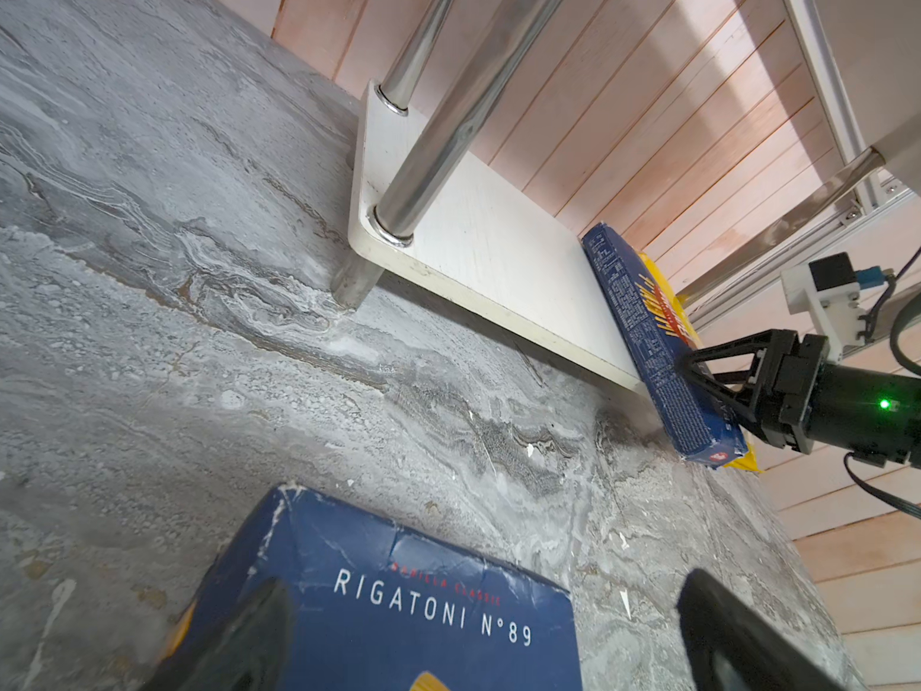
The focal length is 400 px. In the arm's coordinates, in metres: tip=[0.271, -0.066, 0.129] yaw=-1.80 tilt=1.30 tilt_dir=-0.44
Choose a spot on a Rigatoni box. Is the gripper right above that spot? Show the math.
Rigatoni box: pixel (395, 653)
Where the gripper would land: (378, 642)
Gap right in the image ≈ 0.006 m
Gap up in the image ≈ -0.003 m
Image right, in the arm's axes = (cos(yaw), sin(yaw)) = (cos(-1.80), sin(-1.80)) = (-0.227, -0.974)
Image up, in the arm's axes = (-sin(yaw), cos(yaw)) = (0.974, -0.227)
Move = gap right · image right + gap up · image up = 0.006 · (-0.227, -0.974) + (-0.003) · (0.974, -0.227) = (-0.004, -0.005) m
Target = tip + move = (0.271, -0.066) + (-0.004, -0.005) = (0.267, -0.071) m
Length of the move = √((-0.004)² + (-0.005)²) = 0.006 m
Lined up (within 0.02 m)? 0.006 < 0.02, so yes
